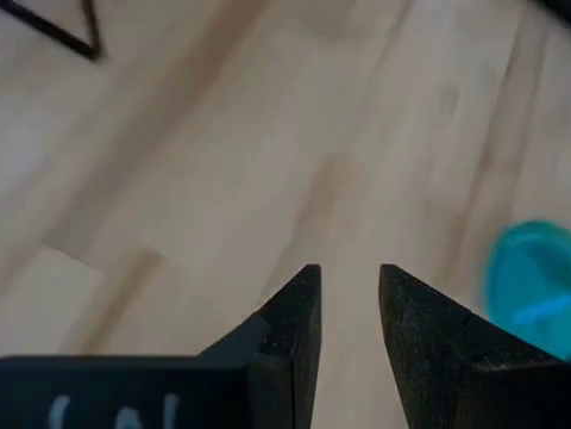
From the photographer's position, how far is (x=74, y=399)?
3.6 cm

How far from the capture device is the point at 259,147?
30.7 centimetres

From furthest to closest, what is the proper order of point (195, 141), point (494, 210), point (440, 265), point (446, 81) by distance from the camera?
point (446, 81) → point (494, 210) → point (440, 265) → point (195, 141)

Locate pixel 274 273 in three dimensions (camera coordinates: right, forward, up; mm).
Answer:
(-8, 279, -42)

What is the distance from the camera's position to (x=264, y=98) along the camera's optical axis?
322mm

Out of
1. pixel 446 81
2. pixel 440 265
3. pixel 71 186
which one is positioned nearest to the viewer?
pixel 71 186

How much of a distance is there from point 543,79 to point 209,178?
16.51 inches

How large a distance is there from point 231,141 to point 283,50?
0.346 ft

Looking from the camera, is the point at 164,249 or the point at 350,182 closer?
the point at 164,249

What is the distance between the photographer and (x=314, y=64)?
0.35 metres

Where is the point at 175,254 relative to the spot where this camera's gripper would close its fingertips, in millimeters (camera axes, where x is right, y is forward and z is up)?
(-93, 157, -7)

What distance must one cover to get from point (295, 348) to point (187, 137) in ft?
0.83

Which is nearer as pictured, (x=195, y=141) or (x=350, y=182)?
(x=195, y=141)

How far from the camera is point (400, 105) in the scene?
14.22 inches

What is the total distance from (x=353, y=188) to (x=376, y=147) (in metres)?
0.05

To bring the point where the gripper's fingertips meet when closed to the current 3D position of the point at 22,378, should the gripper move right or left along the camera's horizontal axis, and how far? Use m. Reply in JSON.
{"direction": "left", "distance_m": 0.043}

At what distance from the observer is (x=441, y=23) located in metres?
0.42

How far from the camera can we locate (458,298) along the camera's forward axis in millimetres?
314

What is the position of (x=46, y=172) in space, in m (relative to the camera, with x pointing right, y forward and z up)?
(-0.152, 0.260, 0.027)

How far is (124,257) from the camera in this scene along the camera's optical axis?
10.08 inches

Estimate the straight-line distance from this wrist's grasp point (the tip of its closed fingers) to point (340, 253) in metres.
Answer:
0.19

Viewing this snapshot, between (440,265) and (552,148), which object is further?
(552,148)

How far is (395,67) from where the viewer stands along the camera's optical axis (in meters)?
0.38

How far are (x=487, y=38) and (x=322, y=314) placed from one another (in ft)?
1.25

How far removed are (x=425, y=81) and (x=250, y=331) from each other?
1.246ft

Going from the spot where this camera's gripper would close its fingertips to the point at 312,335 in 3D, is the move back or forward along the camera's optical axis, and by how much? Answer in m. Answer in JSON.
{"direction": "back", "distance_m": 0.025}

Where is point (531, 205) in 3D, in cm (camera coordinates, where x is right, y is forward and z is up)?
(25.0, 36.9, 0.9)
